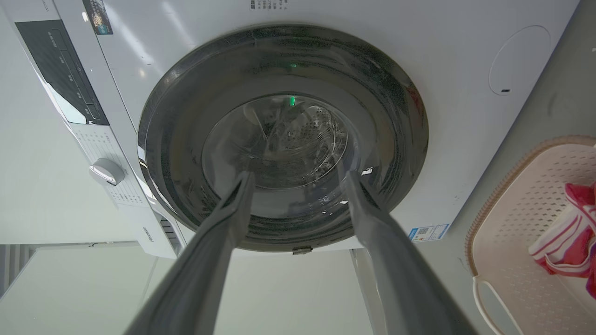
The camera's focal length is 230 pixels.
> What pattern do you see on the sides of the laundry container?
Rows of small holes
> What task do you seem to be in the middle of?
I seem to be doing laundry at a front-loading washing machine.
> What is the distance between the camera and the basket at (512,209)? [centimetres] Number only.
36.4
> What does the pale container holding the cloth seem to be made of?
Plastic
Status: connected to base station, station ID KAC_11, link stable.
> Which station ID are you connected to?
I am connected to station ID KAC_11.
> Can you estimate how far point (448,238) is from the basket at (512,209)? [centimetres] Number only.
34.4
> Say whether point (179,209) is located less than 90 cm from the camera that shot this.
yes
